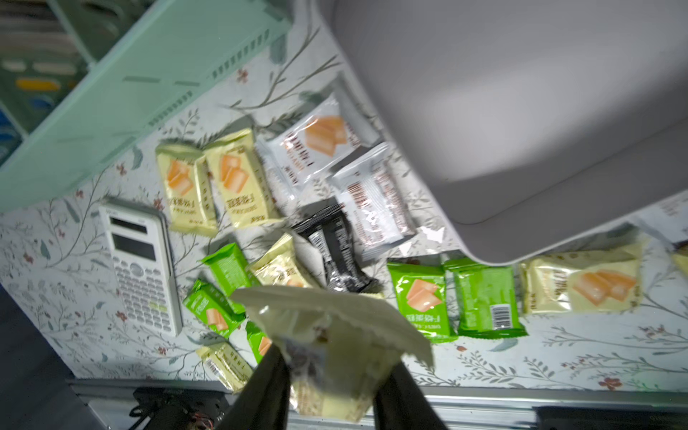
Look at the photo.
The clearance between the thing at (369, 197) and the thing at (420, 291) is 2.1cm.
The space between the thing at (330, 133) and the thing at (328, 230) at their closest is 2.4cm.
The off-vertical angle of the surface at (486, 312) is 88°.
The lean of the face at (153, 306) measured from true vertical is 89°.
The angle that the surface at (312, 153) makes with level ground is 3°.
